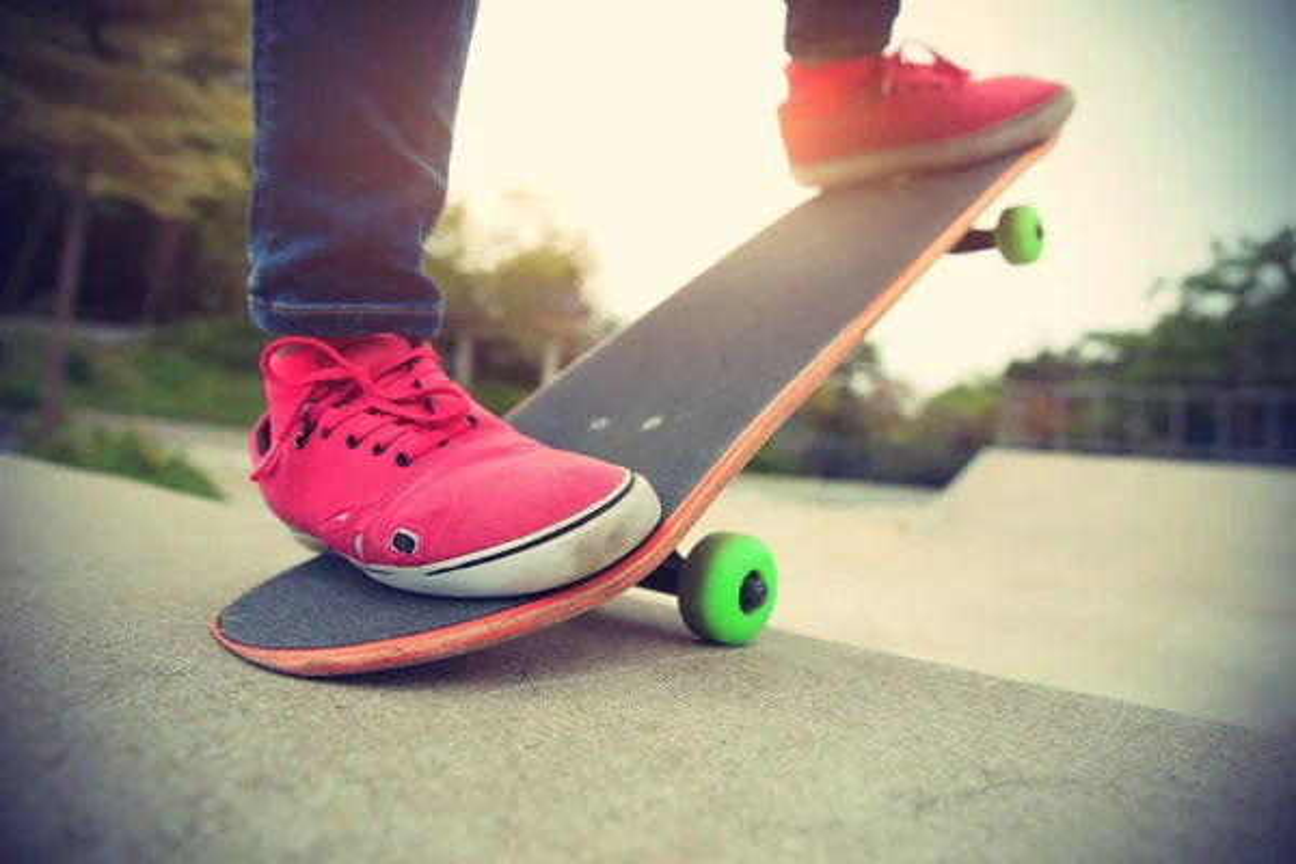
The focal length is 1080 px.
width across the skateboard at pixel (670, 424): 0.229 m
the pink sneaker at pixel (428, 478) breadth: 0.116 m
